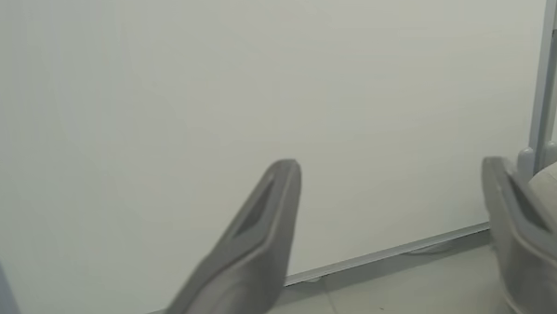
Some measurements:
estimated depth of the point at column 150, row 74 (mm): 644
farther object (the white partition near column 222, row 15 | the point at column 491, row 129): point at column 491, row 129
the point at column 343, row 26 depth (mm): 673
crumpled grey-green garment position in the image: not in view
